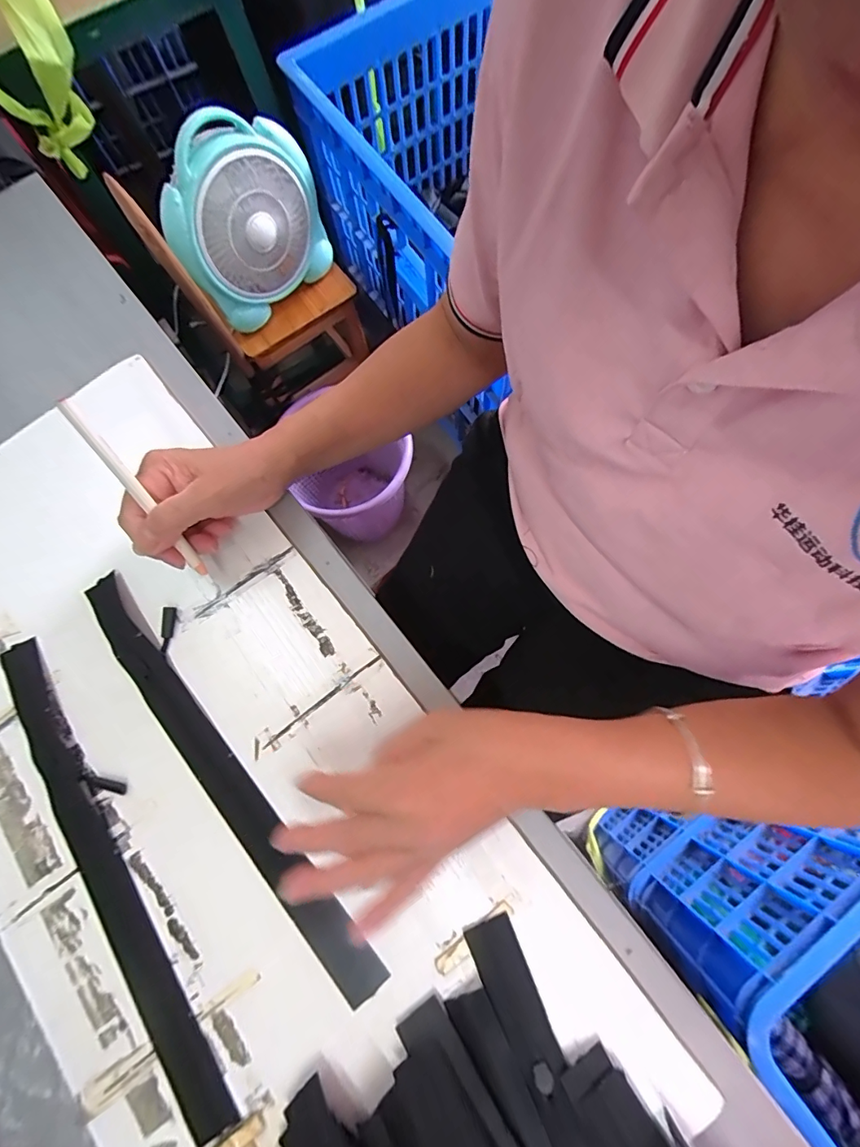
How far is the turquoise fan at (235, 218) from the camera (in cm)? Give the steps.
Opposite edges: (188, 117), (318, 280)
True size across the view ≈ 32.5 cm
Apparent size = sqrt((318 - 188)^2 + (280 - 117)^2) = 208 px
Focal length ≈ 480 px
Depth = focal length * true size / apparent size = 480 * 32.5 / 208 = 75.0 cm
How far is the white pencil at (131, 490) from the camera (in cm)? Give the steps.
Opposite edges: (62, 400), (205, 575)
True size across the view ≈ 15.1 cm
Apparent size = sqrt((205 - 62)^2 + (575 - 400)^2) = 226 px
Depth = focal length * true size / apparent size = 480 * 15.1 / 226 = 32.1 cm
